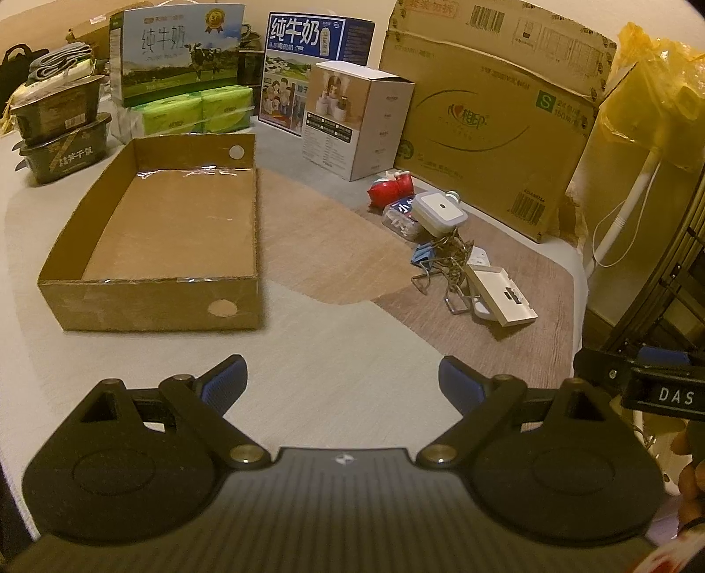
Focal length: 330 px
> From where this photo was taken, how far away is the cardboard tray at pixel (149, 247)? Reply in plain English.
The cardboard tray at pixel (149, 247) has a depth from the camera of 13.2 inches.
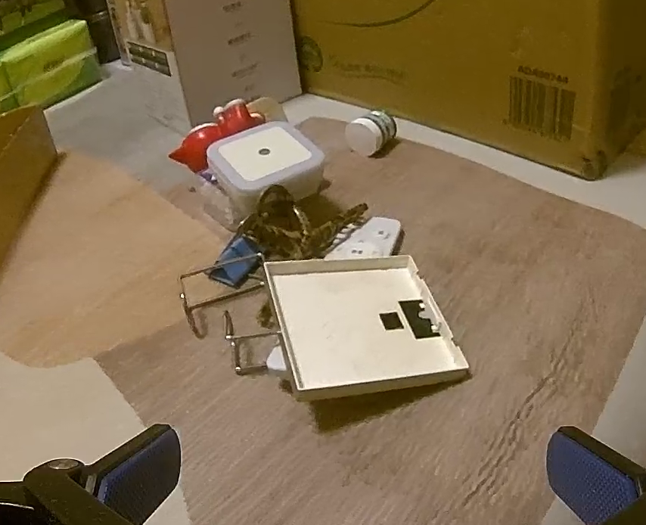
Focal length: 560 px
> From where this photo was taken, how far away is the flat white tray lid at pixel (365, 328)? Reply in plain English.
The flat white tray lid at pixel (365, 328) has a depth from the camera of 11.4 inches.
